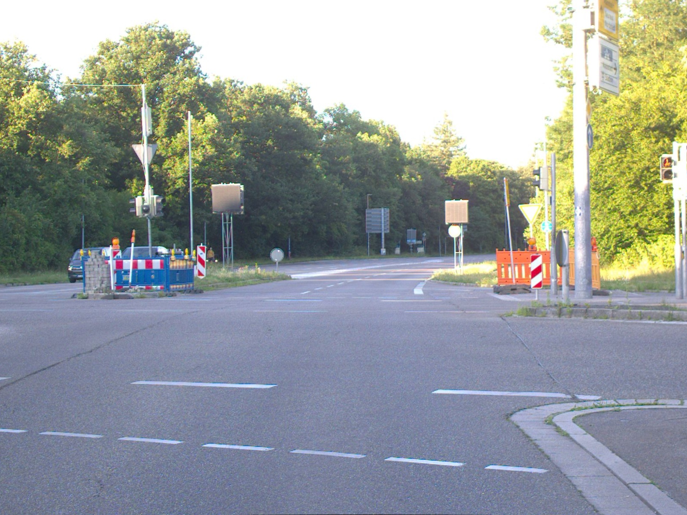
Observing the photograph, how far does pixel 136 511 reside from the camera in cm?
791

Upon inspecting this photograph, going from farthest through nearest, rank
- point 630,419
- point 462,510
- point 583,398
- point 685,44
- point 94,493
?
point 685,44
point 583,398
point 630,419
point 94,493
point 462,510

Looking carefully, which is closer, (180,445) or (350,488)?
(350,488)

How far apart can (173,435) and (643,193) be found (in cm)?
5116

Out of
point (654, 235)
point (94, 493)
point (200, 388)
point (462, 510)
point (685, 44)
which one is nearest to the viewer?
point (462, 510)

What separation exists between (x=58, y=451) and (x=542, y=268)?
23776 millimetres

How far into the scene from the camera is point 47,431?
11167 millimetres

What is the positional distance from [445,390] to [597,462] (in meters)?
4.09

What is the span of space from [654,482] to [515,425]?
8.41ft

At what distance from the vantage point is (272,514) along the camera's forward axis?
25.8 feet

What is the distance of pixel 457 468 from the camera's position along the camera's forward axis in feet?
30.4

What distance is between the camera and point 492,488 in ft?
28.0

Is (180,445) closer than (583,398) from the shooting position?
Yes

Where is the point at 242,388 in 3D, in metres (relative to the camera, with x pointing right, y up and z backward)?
(-0.96, -1.23, -13.92)

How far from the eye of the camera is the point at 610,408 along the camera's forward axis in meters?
12.2

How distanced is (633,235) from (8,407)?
50438 millimetres

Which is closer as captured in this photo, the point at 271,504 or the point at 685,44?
the point at 271,504

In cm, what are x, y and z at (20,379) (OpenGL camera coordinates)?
(-331, -125, -1513)

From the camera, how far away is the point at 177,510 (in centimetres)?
805

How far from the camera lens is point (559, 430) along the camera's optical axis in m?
11.1

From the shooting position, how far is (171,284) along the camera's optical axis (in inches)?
1570

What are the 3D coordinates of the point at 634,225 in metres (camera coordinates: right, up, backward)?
(11.96, 1.28, -60.39)

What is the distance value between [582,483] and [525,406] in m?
3.57
